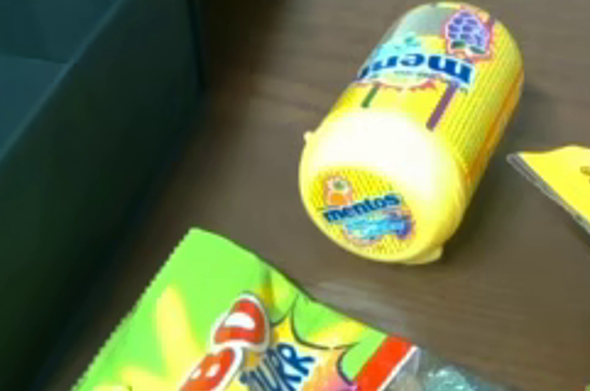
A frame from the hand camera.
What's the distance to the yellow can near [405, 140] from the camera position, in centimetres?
Roughly 25.0 cm.
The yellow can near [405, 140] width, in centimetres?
Roughly 5.3 cm.
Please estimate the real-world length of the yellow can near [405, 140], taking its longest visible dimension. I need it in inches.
Roughly 3.9 in.
